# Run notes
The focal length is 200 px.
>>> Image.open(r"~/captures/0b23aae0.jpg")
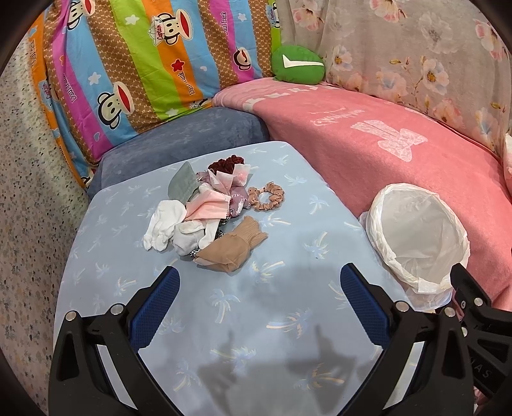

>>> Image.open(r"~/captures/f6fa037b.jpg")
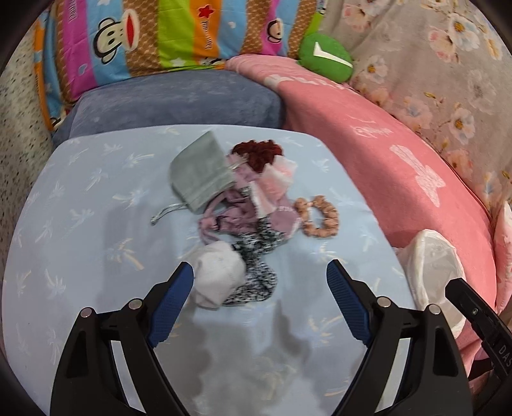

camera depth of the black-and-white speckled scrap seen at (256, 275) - 19.6 cm
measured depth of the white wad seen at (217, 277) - 15.7 cm
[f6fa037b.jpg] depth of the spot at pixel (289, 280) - 21.3 cm
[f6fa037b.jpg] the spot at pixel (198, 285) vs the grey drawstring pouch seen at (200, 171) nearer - the spot at pixel (198, 285)
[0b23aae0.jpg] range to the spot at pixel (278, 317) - 22.7 cm
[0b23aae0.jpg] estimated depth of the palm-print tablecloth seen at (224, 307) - 24.1 cm
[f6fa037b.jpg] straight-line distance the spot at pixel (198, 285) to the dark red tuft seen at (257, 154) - 22.3 cm
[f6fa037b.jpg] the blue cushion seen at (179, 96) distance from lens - 47.4 cm
